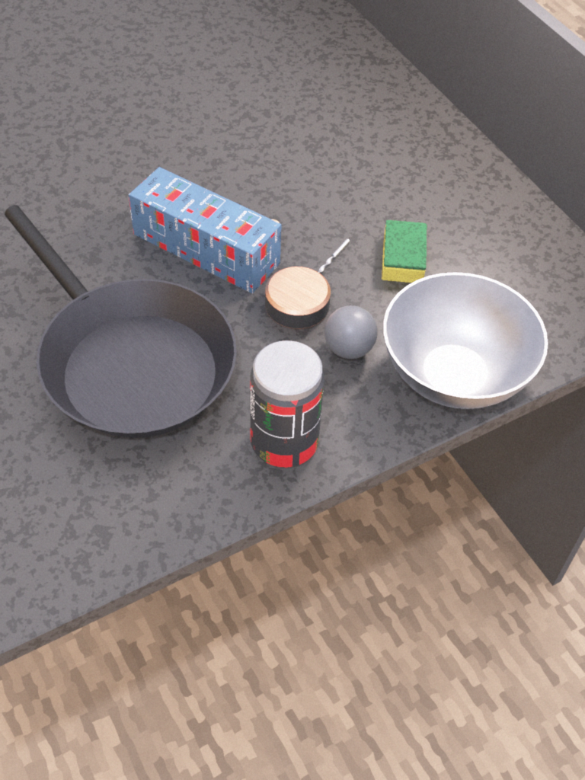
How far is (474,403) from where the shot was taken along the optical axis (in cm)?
115.8

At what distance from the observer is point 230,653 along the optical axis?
181.1 cm

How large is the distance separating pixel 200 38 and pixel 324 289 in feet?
2.059

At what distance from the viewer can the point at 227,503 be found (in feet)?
3.740

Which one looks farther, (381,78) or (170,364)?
(381,78)

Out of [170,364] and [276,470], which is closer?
[276,470]

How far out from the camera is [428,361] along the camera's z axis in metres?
1.269

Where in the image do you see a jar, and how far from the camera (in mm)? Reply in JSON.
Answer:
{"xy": [286, 403], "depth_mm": 1070}

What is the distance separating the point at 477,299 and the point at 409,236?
14.8 cm

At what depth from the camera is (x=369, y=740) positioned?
5.661 ft

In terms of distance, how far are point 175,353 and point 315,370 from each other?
257 millimetres

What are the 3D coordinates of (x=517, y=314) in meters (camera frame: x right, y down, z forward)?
(0.282, -0.094, 1.254)

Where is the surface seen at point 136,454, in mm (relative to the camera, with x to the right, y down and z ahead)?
(-183, 76, 1176)

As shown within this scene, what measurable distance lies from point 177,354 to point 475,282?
0.388 meters

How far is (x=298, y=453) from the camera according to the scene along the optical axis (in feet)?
3.766

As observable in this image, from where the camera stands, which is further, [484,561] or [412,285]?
[484,561]

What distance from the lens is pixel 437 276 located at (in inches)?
49.59

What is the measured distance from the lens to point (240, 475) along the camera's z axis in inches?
45.79
